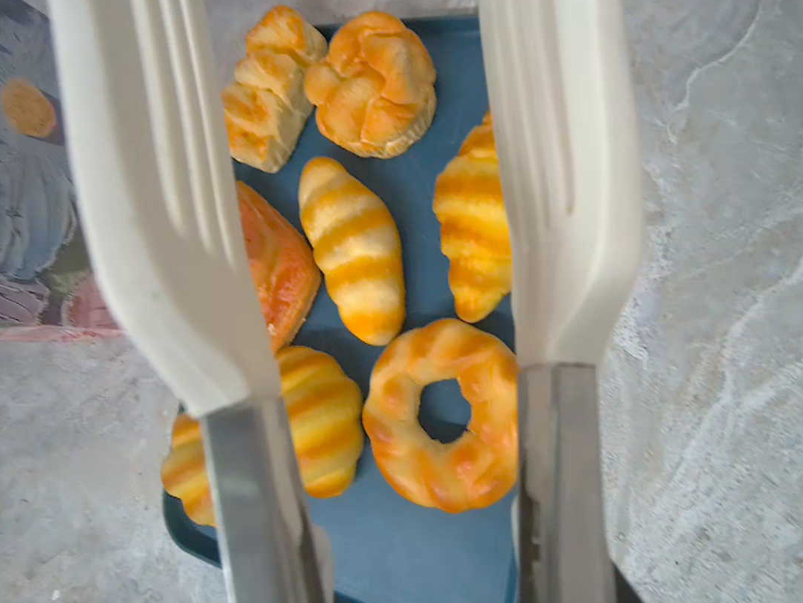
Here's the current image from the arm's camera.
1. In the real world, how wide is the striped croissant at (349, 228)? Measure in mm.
57 millimetres.
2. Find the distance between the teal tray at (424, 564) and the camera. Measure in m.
0.315 metres.
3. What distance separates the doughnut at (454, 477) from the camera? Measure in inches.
11.4 inches.
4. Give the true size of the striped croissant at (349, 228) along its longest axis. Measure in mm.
127 millimetres.
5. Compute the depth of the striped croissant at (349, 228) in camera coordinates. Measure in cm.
32.2 centimetres.
